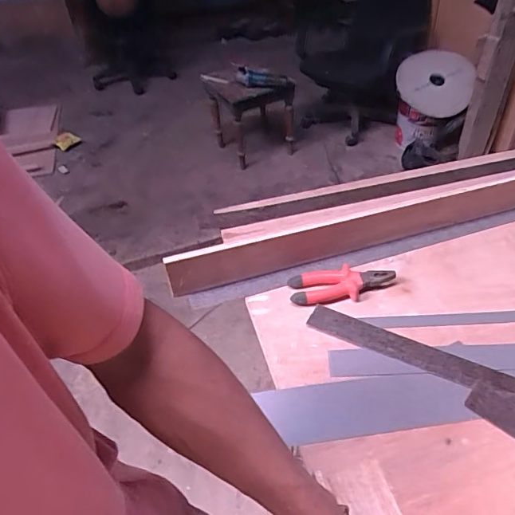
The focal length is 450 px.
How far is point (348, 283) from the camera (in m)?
0.73
